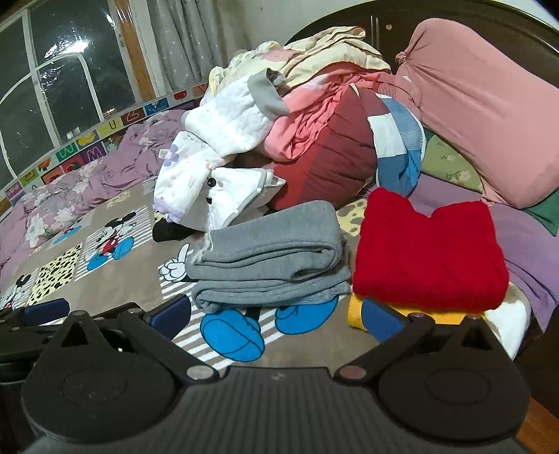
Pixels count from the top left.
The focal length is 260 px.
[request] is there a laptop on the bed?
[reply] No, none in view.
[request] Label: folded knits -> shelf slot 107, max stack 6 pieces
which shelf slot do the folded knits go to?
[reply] Slot 107.
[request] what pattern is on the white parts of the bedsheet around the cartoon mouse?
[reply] Thin horizontal stripes.
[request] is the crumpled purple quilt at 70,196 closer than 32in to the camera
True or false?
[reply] false
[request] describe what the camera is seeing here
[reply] A black two-fingered gripper is over a bed with a cartoon mouse sheet, folded grey and red clothes, and a pile of laundry and pillows in front of a dark headboard.
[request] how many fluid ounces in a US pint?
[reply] A US pint is 16 US fluid ounces.
